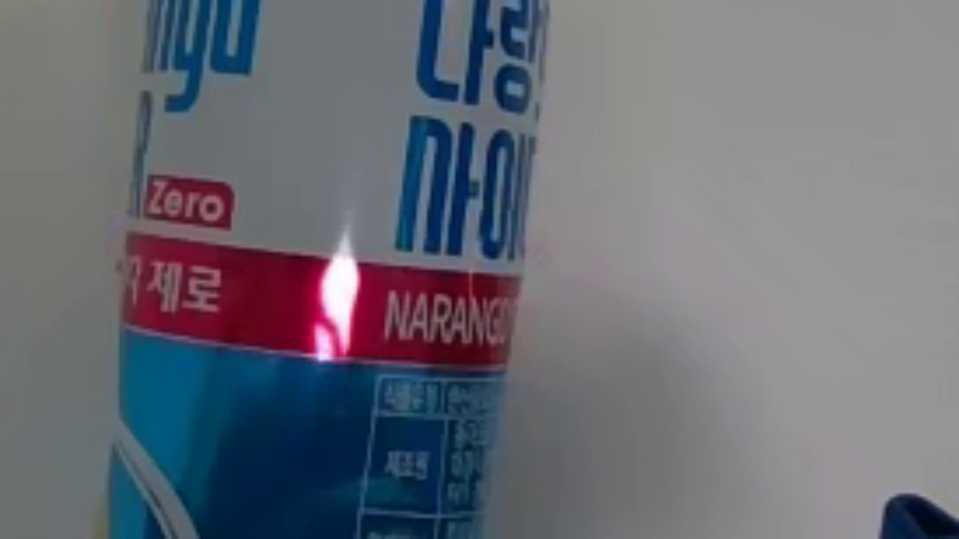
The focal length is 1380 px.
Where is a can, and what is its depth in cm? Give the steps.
Pixel: (330, 190)
Edges: (114, 446), (486, 490)
Size in pixels = √((486 − 114)² + (490 − 446)²) = 375 px
Real size ≈ 4.4 cm
Depth = focal length × real size ÷ size in pixels = 1380 × 4.4 ÷ 375 = 16.2 cm
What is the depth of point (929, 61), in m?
0.20
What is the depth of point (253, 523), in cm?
15.6
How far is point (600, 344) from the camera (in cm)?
19.9
